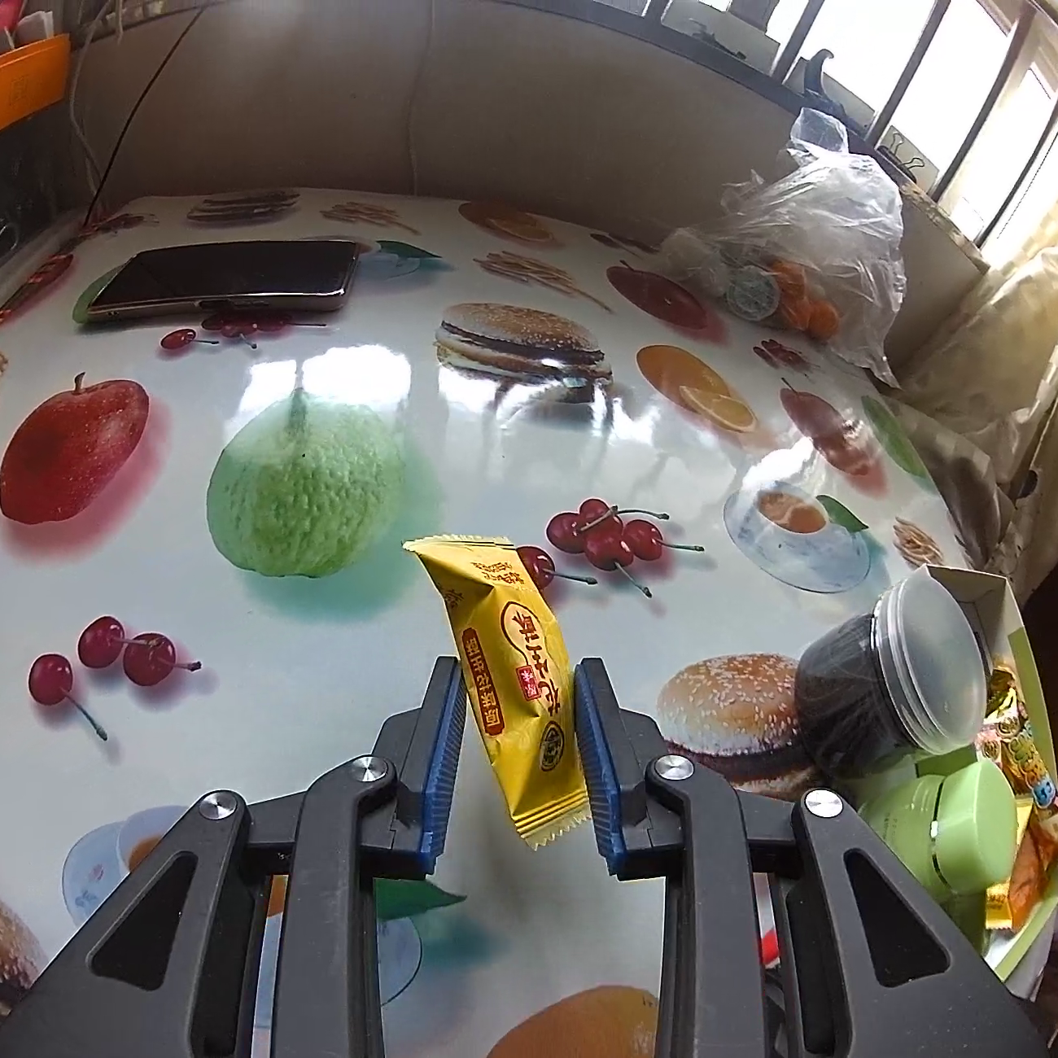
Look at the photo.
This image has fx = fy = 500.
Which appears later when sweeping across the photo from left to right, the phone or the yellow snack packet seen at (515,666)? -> the yellow snack packet
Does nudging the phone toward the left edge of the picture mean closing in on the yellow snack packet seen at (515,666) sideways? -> no
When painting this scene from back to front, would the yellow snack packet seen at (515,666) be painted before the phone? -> no
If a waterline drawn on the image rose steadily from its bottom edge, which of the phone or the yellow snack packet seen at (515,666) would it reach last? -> the phone
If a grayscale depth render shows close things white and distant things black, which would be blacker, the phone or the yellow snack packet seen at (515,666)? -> the phone
